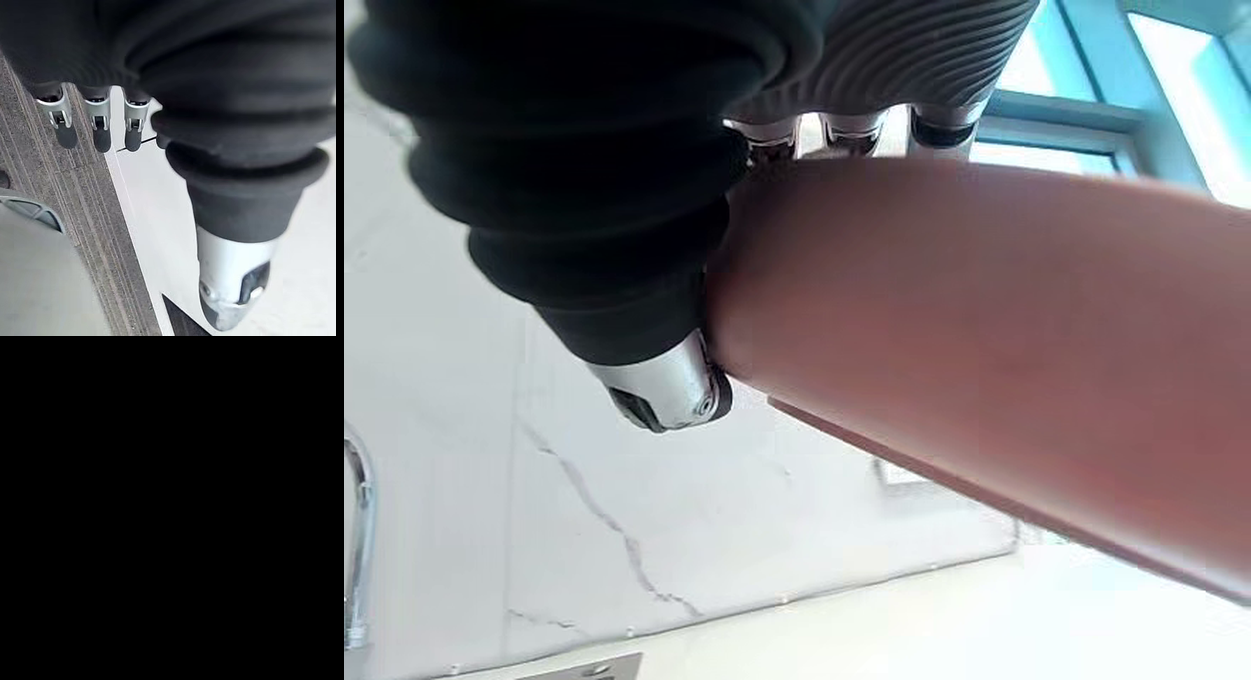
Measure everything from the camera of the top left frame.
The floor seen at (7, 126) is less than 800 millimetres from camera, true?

Yes.

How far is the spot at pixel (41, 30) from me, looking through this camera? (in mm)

Depth: 65 millimetres.

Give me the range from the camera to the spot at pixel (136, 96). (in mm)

The spot at pixel (136, 96) sits about 136 millimetres away.

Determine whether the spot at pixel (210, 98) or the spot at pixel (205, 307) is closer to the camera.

I'd say the spot at pixel (210, 98).

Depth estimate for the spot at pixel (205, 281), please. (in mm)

It's roughly 92 millimetres from the lens.

